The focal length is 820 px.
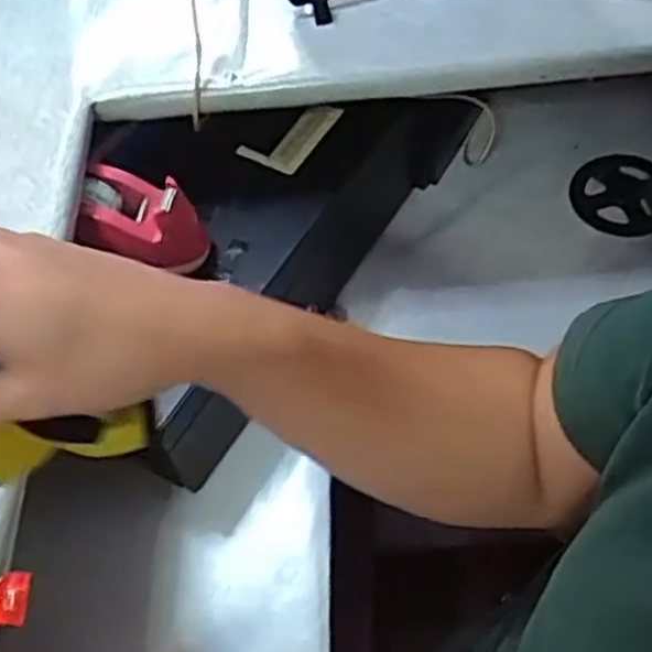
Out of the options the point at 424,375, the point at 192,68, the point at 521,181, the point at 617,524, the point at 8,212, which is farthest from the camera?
the point at 521,181

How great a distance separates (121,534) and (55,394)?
32.9 centimetres

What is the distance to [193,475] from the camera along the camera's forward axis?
2.042 ft

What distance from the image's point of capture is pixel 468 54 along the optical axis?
0.566 metres

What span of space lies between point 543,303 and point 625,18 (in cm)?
22.2

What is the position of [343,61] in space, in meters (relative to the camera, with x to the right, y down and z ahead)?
(0.012, -0.178, 0.572)

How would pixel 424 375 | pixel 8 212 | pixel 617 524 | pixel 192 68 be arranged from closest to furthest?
pixel 617 524 < pixel 424 375 < pixel 8 212 < pixel 192 68

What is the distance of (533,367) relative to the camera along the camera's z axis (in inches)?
16.59

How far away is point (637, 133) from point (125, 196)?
0.462 m

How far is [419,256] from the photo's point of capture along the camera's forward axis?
717 millimetres

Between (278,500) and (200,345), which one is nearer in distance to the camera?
(200,345)

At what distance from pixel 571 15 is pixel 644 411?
364 mm

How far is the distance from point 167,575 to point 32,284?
1.185 ft

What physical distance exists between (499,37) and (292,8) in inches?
5.88

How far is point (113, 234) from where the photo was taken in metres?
0.574

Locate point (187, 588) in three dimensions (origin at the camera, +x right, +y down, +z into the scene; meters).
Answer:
(-0.099, 0.190, 0.593)

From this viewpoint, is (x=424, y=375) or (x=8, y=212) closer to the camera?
(x=424, y=375)

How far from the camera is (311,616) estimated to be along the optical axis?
1.872 feet

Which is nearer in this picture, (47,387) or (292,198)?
(47,387)

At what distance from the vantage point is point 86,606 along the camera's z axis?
23.32 inches

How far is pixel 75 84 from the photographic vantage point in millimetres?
597

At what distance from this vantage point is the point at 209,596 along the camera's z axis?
58.5 centimetres

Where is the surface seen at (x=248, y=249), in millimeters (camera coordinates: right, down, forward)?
(-56, -55, 612)
